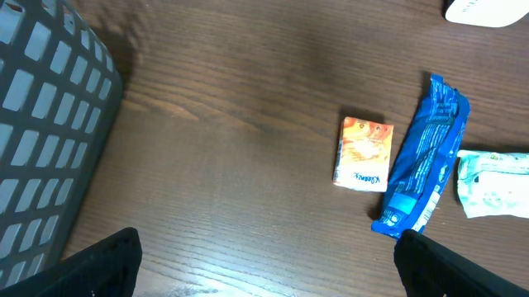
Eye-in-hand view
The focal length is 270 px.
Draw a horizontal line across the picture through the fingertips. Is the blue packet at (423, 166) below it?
No
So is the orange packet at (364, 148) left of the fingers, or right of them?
Right
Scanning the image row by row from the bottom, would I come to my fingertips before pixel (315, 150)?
Yes
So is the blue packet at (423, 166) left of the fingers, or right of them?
Right
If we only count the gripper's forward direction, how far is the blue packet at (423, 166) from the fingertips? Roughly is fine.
18 centimetres
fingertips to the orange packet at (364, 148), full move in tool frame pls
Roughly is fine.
10 centimetres to the right, 5 centimetres down, 19 centimetres forward
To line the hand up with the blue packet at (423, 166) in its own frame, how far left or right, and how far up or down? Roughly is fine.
17 centimetres to the right, 7 centimetres down
